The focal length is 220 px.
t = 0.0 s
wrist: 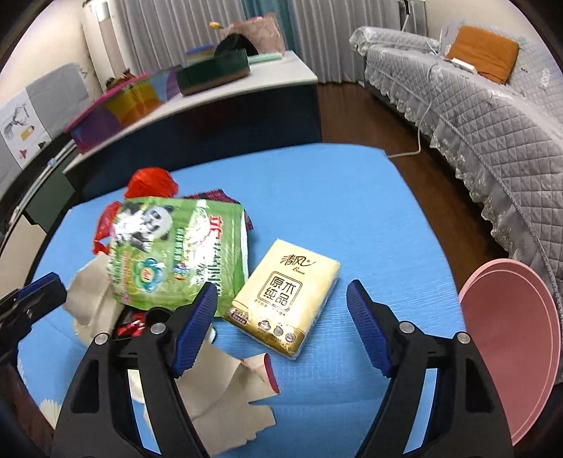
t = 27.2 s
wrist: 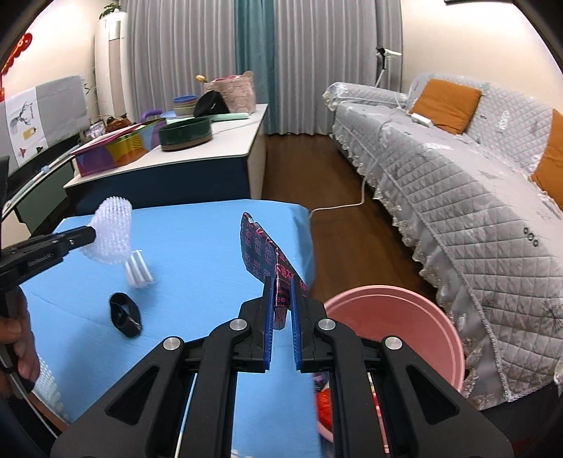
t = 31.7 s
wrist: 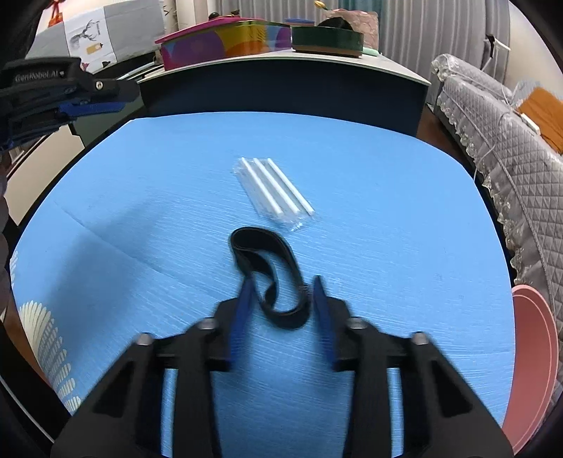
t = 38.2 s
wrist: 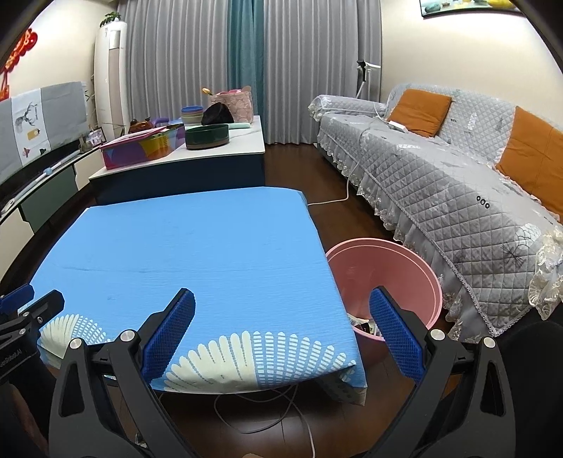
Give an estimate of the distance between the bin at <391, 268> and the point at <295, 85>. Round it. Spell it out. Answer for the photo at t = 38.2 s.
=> Two hundred eighteen centimetres
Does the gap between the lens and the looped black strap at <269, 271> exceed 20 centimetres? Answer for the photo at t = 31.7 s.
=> No
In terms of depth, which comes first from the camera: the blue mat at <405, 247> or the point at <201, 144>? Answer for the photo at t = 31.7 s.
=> The blue mat at <405, 247>
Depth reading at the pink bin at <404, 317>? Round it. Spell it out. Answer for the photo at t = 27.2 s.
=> Thirty centimetres
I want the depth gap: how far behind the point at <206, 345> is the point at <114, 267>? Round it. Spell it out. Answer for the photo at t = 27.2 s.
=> Twenty-two centimetres
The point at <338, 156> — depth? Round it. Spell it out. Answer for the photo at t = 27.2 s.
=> One hundred fifty-eight centimetres
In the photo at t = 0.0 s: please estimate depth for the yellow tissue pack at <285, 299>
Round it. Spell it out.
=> Thirteen centimetres
